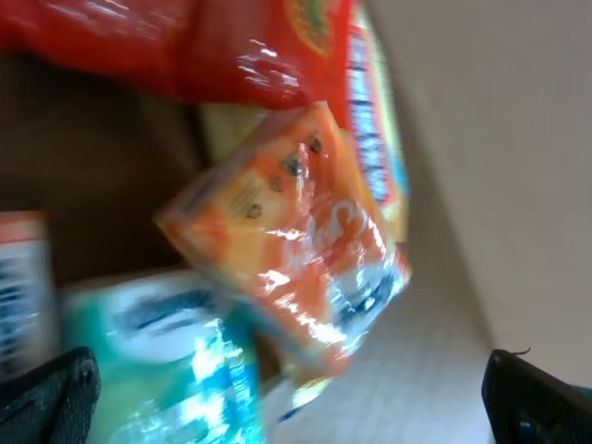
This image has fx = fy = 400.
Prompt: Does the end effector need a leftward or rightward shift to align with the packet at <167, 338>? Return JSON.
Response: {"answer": "left"}

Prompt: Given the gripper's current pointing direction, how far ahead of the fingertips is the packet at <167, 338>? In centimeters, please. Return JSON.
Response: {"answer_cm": 1.0}

